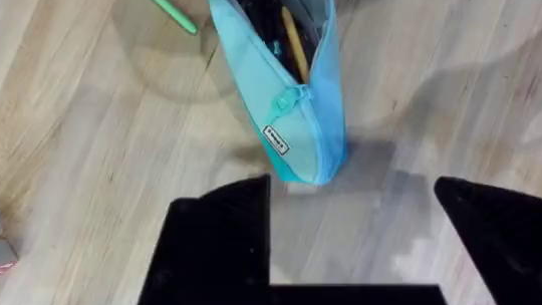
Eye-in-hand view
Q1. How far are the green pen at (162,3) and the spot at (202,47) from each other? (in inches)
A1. About 2.7 in

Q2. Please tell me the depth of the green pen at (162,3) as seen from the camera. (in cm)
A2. About 42.2 cm

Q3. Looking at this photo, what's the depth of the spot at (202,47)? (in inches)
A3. About 16.6 in

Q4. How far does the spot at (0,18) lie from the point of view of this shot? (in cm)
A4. About 44.9 cm

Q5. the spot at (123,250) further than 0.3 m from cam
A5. Yes

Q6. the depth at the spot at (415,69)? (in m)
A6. About 0.397 m

